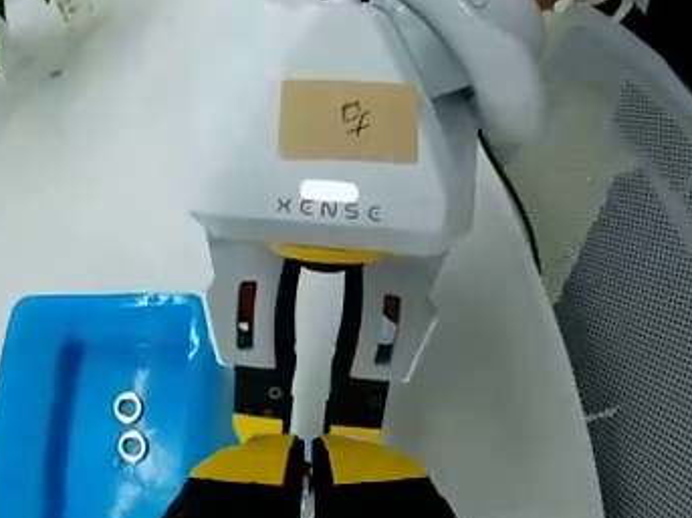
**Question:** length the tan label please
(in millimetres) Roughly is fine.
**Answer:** 25mm

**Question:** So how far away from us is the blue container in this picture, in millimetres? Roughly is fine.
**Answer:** 188mm

